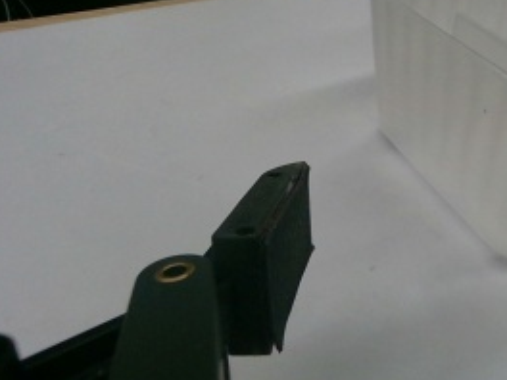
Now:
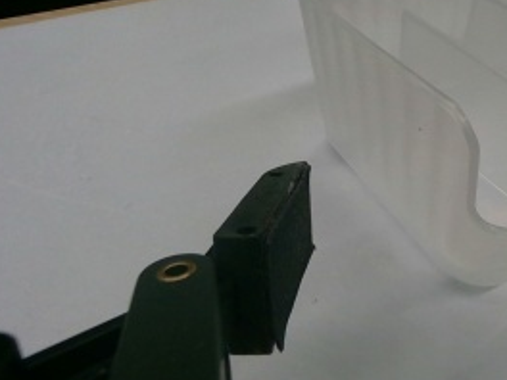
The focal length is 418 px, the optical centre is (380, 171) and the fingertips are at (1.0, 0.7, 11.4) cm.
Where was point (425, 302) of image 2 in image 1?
[468, 280]
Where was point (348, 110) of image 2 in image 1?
[408, 98]
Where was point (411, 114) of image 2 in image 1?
[478, 97]
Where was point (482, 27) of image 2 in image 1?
out of view
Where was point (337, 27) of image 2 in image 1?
[408, 19]
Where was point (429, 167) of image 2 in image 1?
[489, 147]
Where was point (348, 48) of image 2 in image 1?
[418, 39]
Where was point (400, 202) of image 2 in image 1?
[450, 184]
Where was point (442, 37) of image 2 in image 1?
[493, 37]
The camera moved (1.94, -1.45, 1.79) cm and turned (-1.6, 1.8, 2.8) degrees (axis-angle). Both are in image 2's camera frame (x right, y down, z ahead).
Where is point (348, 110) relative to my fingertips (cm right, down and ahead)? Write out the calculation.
In image 1: (408, 98)
Lens distortion: small
Corrected for the turn = (408, 98) rotated by (1.6, -1.8, -2.8) degrees = (391, 85)
Parallax in x = 391 − 348 = 43 px
Pixels from centre = 391 − 380 = 11 px
Depth = (focal length × move right − pixels from centre × move ahead) ÷ parallax = (418 × 1.94 − 11 × 1.79) ÷ 43 = (810.92 − 19.69) ÷ 43 = 791.23 ÷ 43 = 18.4 cm
Right of the camera = (x − centre x) × depth ÷ focal length = (348 − 380) × 18.4 ÷ 418 = -1.4 cm
Down from the camera = (y − centre y) × depth ÷ focal length = (110 − 171) × 18.4 ÷ 418 = -2.7 cm
From the fingertips = (right, down, depth) − fingertips = (-1.4, -2.7, 18.4) − (1.0, 0.7, 11.4) = (-2.4, -3.4, 7.0) cm
Between the fingers? no
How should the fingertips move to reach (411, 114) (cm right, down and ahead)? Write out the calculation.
In image 1: (478, 97)
Lens distortion: small
Corrected for the turn = (478, 97) rotated by (1.6, -1.8, -2.8) degrees = (461, 81)
Parallax in x = 461 − 411 = 50 px
Pixels from centre = 461 − 380 = 81 px
Depth = (focal length × move right − pixels from centre × move ahead) ÷ parallax = (418 × 1.94 − 81 × 1.79) ÷ 50 = (810.92 − 144.99) ÷ 50 = 665.93 ÷ 50 = 13.3 cm
Right of the camera = (x − centre x) × depth ÷ focal length = (411 − 380) × 13.3 ÷ 418 = 1.0 cm
Down from the camera = (y − centre y) × depth ÷ focal length = (114 − 171) × 13.3 ÷ 418 = -1.8 cm
From the fingertips = (right, down, depth) − fingertips = (1.0, -1.8, 13.3) − (1.0, 0.7, 11.4) = (0.0, -2.5, 1.9) cm
Between the fingers? no
